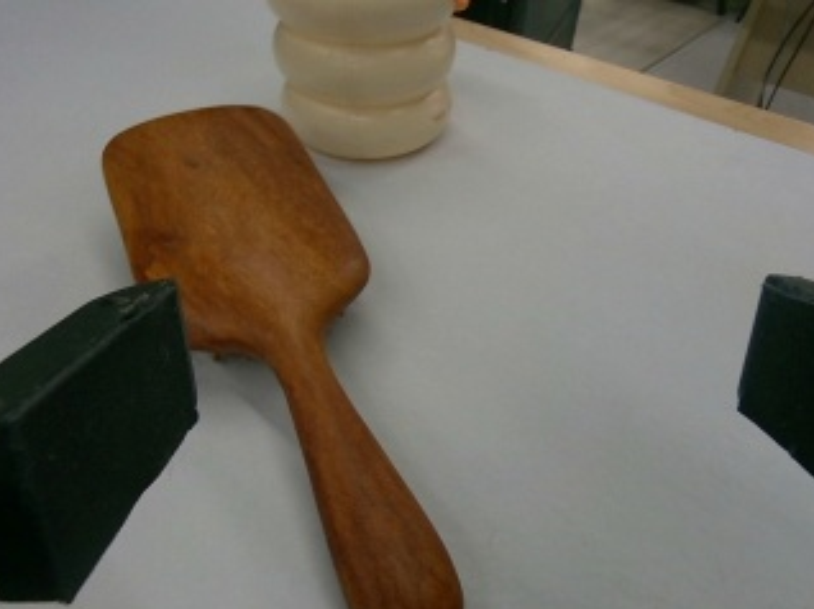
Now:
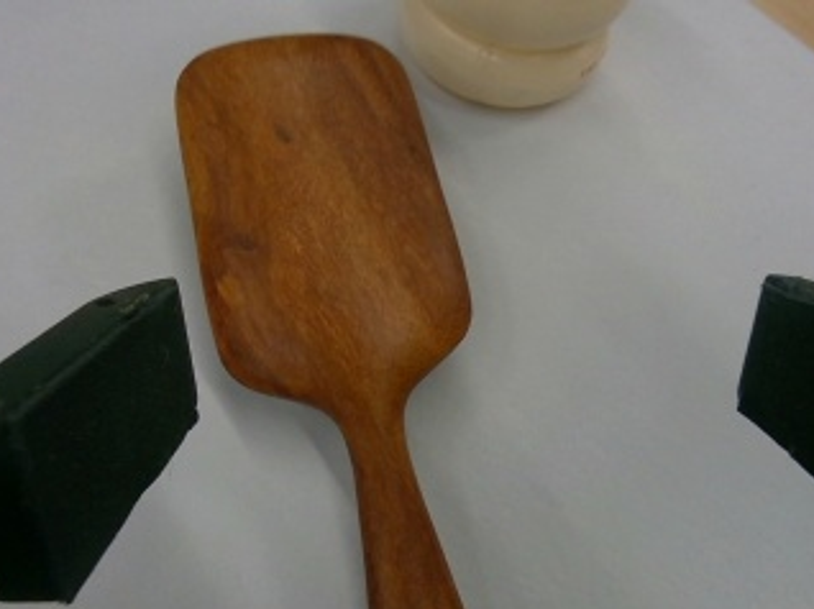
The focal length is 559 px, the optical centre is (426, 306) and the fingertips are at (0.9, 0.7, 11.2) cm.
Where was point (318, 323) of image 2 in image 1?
[235, 278]
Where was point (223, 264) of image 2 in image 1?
[150, 257]
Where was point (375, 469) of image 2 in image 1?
[301, 382]
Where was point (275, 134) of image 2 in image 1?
[184, 164]
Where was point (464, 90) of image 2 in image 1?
[347, 152]
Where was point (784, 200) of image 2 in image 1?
[626, 185]
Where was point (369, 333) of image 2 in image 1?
[280, 279]
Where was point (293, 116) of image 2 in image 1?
[198, 151]
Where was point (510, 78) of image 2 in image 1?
[378, 130]
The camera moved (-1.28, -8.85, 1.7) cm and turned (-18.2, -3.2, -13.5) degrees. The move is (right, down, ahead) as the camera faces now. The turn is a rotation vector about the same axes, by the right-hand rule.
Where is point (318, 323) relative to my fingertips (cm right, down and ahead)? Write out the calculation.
In image 1: (235, 278)
Lens distortion: small
Without the rotation = (235, 278) rotated by (18.2, 3.2, 13.5) degrees = (289, 50)
Shift in y = 50 − 323 = -273 px
Pixels from centre = 50 − 306 = -256 px
Depth = (focal length × move down − pixels from centre × move ahead) / shift = (559 × (-8.85) − (-256) × 1.7) / (-273) = (-4947.15 − (-435.2)) / (-273) = -4511.95 / (-273) = 16.5 cm
Right of the camera = (x − centre x) × depth / focal length = (318 − 426) × 16.5 / 559 = -3.2 cm
Down from the camera = (y − centre y) × depth / focal length = (323 − 306) × 16.5 / 559 = 0.5 cm
From the fingertips = (right, down, depth) − fingertips = (-3.2, 0.5, 16.5) − (0.9, 0.7, 11.2) = (-4.1, -0.2, 5.3) cm
Between the fingers? no
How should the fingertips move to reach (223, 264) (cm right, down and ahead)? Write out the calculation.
In image 1: (150, 257)
Lens distortion: small
Without the rotation = (150, 257) rotated by (18.2, 3.2, 13.5) degrees = (204, 5)
Shift in y = 5 − 264 = -259 px
Pixels from centre = 5 − 306 = -301 px
Depth = (focal length × move down − pixels from centre × move ahead) / shift = (559 × (-8.85) − (-301) × 1.7) / (-259) = (-4947.15 − (-511.7)) / (-259) = -4435.45 / (-259) = 17.1 cm
Right of the camera = (x − centre x) × depth / focal length = (223 − 426) × 17.1 / 559 = -6.2 cm
Down from the camera = (y − centre y) × depth / focal length = (264 − 306) × 17.1 / 559 = -1.3 cm
From the fingertips = (right, down, depth) − fingertips = (-6.2, -1.3, 17.1) − (0.9, 0.7, 11.2) = (-7.1, -2.0, 5.9) cm
Between the fingers? no
